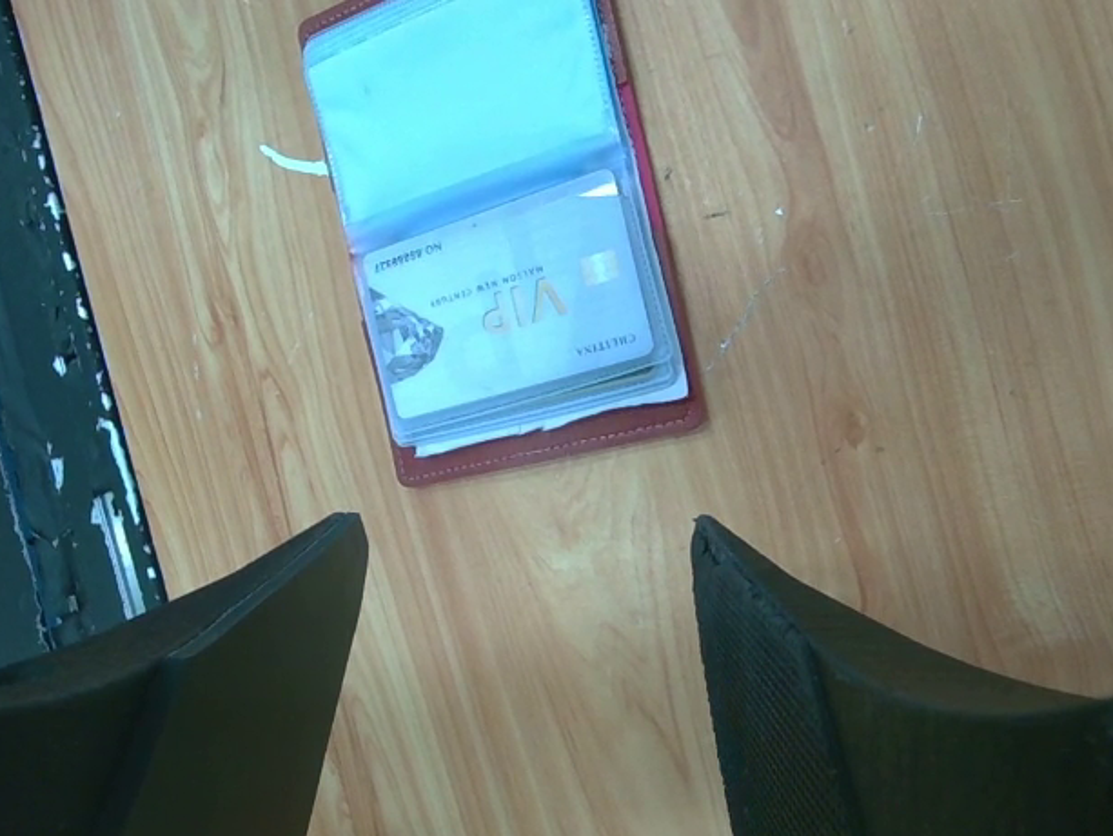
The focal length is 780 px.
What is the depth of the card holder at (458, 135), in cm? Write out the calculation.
Physical size ≈ 9.8 cm
Edge pixels: (351, 254), (654, 185)
Apparent size = √((654 − 351)² + (254 − 185)²) = 311 px
Distance = focal length × physical size ÷ apparent size = 780 × 9.8 ÷ 311 = 24.6 cm
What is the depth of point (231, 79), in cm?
27.5
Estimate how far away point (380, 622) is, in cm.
27.2
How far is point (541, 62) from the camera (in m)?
0.225
